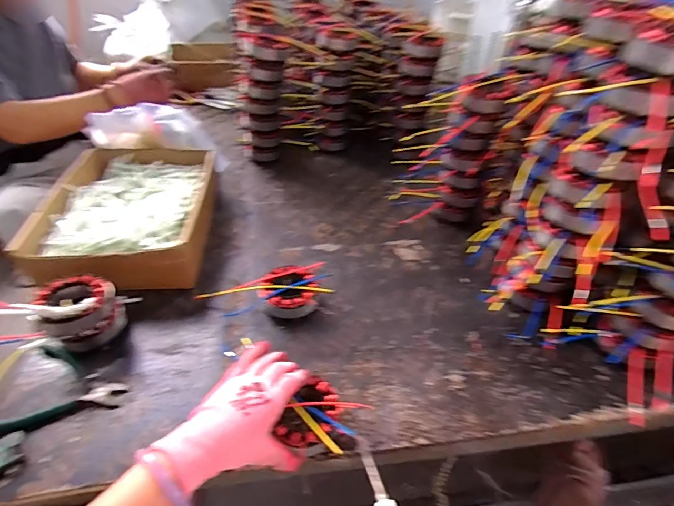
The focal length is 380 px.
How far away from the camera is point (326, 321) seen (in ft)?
1.856

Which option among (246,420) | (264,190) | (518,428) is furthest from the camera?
(264,190)

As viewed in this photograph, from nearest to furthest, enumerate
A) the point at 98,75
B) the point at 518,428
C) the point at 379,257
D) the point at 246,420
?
the point at 246,420
the point at 518,428
the point at 379,257
the point at 98,75

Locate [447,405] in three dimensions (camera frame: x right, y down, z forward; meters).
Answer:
(0.138, 0.190, 0.481)

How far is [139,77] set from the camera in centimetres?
80.9

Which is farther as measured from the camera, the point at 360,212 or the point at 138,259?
the point at 360,212

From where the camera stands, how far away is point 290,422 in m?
0.453

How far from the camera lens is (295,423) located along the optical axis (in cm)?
45.1

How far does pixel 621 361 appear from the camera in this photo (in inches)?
20.08

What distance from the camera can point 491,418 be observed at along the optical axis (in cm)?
46.8

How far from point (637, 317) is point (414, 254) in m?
0.321

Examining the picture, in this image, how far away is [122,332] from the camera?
0.552 metres

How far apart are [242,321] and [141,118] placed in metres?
0.487

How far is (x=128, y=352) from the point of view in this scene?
54.1cm

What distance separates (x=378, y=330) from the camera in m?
0.576

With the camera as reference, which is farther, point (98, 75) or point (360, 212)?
point (98, 75)

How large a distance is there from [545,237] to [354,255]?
0.971 feet

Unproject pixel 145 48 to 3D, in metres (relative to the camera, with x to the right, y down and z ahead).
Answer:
(-0.680, -0.721, 1.332)

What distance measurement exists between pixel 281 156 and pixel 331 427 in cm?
65.0

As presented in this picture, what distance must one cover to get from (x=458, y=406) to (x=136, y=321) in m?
0.467

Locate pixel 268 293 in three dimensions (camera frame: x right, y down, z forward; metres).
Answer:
(-0.103, 0.060, 0.564)

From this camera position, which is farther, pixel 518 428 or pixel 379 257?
pixel 379 257

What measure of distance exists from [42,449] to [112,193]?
435 mm
